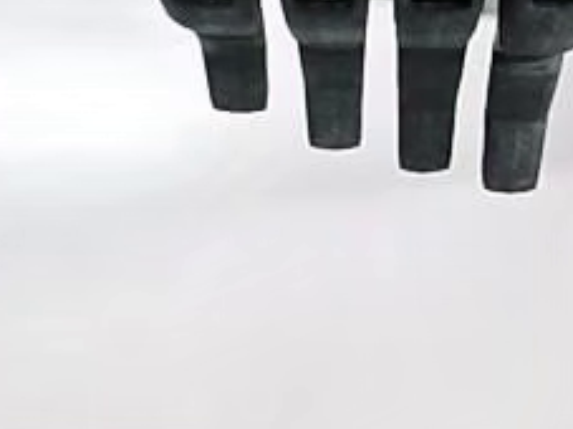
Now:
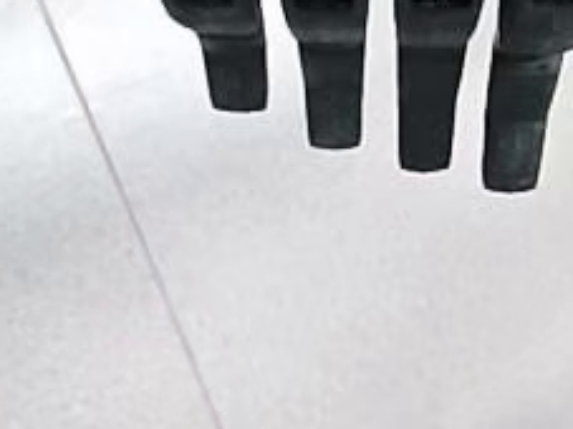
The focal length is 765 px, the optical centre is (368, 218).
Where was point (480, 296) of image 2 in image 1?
[290, 423]
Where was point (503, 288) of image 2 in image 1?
[317, 422]
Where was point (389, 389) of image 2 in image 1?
out of view
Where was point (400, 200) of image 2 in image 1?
[229, 309]
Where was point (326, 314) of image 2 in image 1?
[119, 400]
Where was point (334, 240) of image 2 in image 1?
[149, 330]
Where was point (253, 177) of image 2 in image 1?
[81, 249]
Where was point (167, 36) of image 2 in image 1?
[34, 100]
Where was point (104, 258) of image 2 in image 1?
out of view
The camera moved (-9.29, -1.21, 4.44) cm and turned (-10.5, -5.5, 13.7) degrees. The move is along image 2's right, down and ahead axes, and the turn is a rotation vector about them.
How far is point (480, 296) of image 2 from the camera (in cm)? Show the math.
In image 1: (290, 423)
Lens distortion: small
With the camera's turn undone = (290, 423) rotated by (10.5, 5.5, -13.7) degrees = (397, 283)
Parallax in x = 397 − 480 = -83 px
Pixels from centre = 397 − 368 = 29 px
Depth = (focal length × move right − pixels from centre × move ahead) / parallax = (765 × (-9.29) − 29 × 4.44) / (-83) = (-7106.85 − 128.76) / (-83) = -7235.61 / (-83) = 87.2 cm
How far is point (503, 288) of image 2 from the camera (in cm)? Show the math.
In image 1: (317, 422)
Lens distortion: small
With the camera's turn undone = (317, 422) rotated by (10.5, 5.5, -13.7) degrees = (422, 276)
Parallax in x = 422 − 503 = -81 px
Pixels from centre = 422 − 368 = 54 px
Depth = (focal length × move right − pixels from centre × move ahead) / parallax = (765 × (-9.29) − 54 × 4.44) / (-81) = (-7106.85 − 239.76) / (-81) = -7346.61 / (-81) = 90.7 cm
